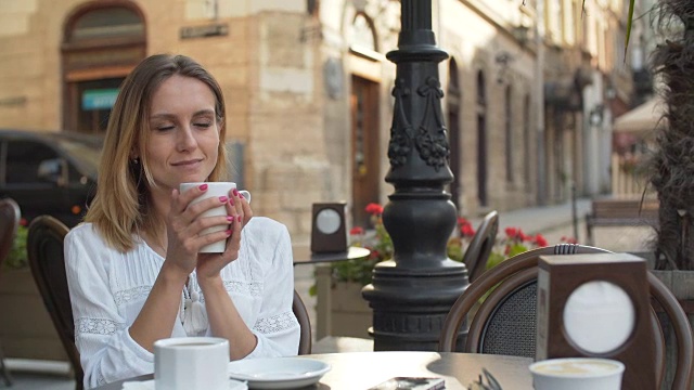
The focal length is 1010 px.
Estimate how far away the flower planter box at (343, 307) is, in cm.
517.2
